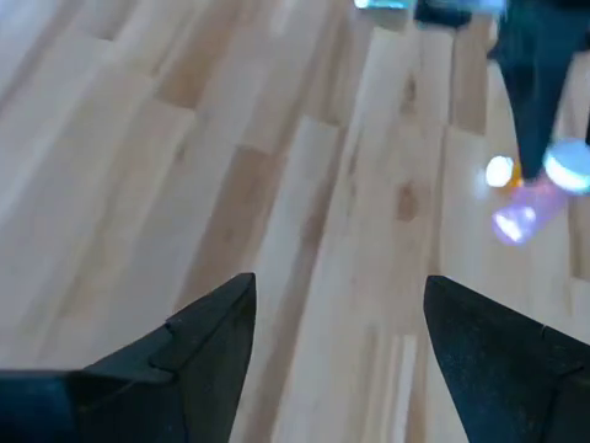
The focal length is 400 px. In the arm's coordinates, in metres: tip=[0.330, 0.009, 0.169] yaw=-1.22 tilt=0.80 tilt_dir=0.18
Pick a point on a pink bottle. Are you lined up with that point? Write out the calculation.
Pink bottle: at (573, 174)
Going straight down, the gripper lands at: (279, 365)
Offset right in the image: about 0.141 m
Offset up in the image: about 0.086 m
Image right, in the arm's axes = (cos(yaw), sin(yaw)) = (cos(-1.22), sin(-1.22)) = (0.344, -0.939)
Image up, in the arm's axes = (-sin(yaw), cos(yaw)) = (0.939, 0.344)
Move = offset right * image right + offset up * image up = 0.141 * (0.344, -0.939) + 0.086 * (0.939, 0.344) = (0.129, -0.103) m
Target = tip + move = (0.330, 0.009) + (0.129, -0.103) = (0.459, -0.094) m
Length of the move = sqrt(0.129^2 + (-0.103)^2) = 0.165 m
Lined up (within 0.02 m)? 0.165 >= 0.02, so no
